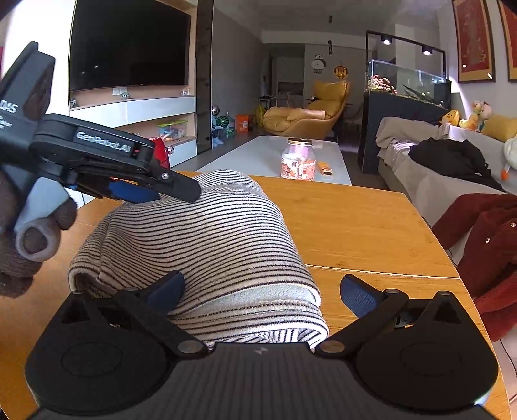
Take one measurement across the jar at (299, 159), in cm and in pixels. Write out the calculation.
True size ~ 11.6 cm
Endpoints: (281, 158), (316, 160)
Size in pixels = sqrt((316 - 281)**2 + (160 - 158)**2) = 35 px
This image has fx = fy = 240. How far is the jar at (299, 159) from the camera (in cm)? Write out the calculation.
Distance from the camera = focal length * true size / size in pixels = 240 * 11.6 / 35 = 79.5 cm
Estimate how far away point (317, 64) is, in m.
4.87
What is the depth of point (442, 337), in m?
0.05
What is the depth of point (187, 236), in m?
0.15
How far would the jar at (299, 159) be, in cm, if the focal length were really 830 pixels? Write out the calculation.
Distance from the camera = focal length * true size / size in pixels = 830 * 11.6 / 35 = 275.1 cm
